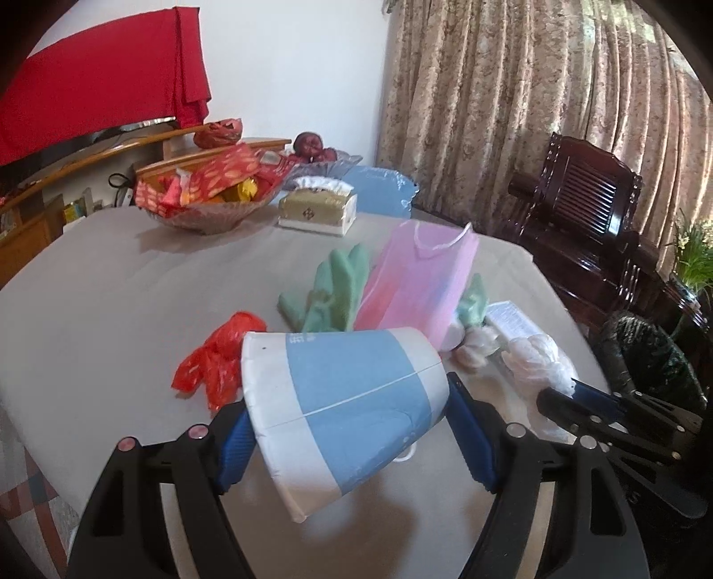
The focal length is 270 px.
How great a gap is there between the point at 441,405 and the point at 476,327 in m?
0.16

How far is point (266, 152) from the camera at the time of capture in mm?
472

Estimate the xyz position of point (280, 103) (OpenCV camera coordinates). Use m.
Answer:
(-0.519, -1.362, 1.448)

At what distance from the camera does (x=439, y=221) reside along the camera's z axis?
203.2 centimetres

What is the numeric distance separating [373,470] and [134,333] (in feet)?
0.94

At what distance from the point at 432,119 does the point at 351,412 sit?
2386 millimetres

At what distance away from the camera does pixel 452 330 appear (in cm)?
20.0

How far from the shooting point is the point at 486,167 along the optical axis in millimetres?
1695

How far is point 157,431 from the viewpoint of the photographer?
0.15 meters

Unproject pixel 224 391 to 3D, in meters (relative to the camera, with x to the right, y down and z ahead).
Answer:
(-0.096, 0.064, 0.175)

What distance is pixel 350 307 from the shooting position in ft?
0.70

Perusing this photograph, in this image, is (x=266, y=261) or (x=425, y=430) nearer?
(x=425, y=430)

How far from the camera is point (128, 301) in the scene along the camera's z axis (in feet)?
0.85

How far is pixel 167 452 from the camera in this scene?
6.0 cm

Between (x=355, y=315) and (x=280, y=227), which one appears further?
(x=280, y=227)

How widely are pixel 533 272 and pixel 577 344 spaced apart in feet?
0.61

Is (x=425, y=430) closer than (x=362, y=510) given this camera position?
Yes

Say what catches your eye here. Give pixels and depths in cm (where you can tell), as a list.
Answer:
- dark wooden chair [588, 214]
- crumpled red plastic bag [214, 361]: 18.2 cm
- blue-and-white paper cup [343, 401]: 9.1 cm
- gold tissue box [319, 209]: 41.6 cm
